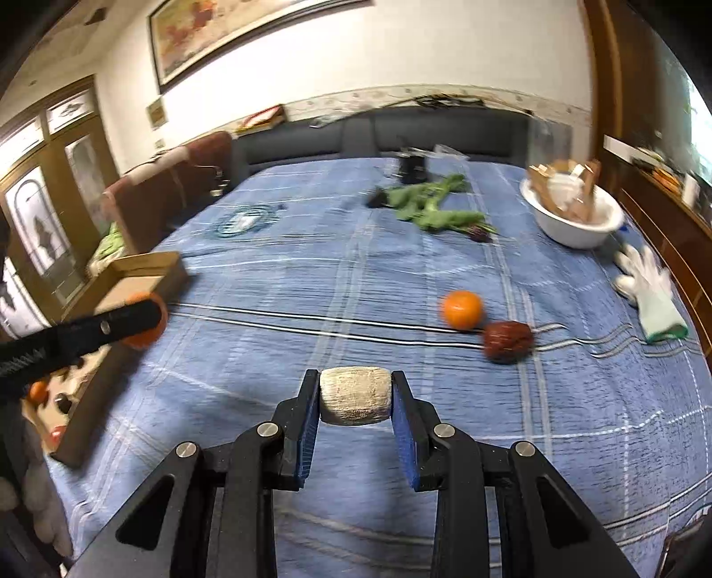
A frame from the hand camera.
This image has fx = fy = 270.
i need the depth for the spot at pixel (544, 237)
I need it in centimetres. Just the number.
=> 27.3
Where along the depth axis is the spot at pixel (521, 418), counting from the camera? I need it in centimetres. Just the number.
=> 14.1
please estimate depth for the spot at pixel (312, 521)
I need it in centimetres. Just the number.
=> 11.7
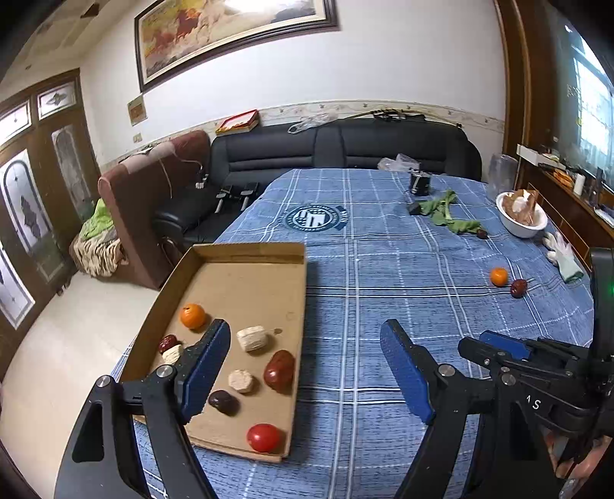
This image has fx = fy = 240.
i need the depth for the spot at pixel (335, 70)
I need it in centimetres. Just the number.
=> 120.0
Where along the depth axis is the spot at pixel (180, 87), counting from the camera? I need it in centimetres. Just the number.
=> 143.9
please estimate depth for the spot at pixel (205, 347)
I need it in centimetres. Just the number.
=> 8.8
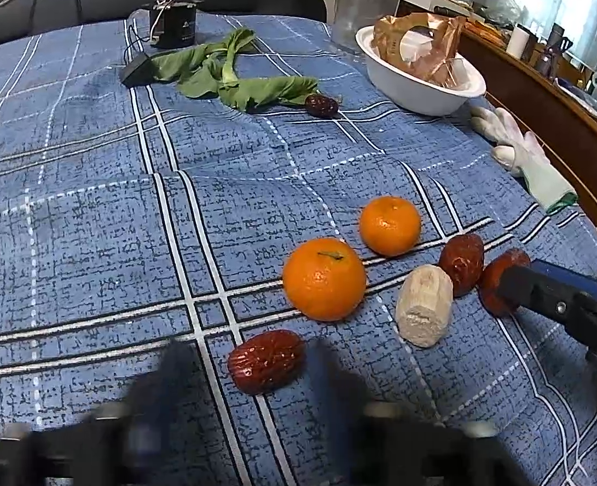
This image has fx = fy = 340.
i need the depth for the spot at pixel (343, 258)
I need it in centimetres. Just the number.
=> 13.3
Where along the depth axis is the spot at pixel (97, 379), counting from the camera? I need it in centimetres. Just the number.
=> 10.3
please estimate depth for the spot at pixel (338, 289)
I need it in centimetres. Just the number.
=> 13.0
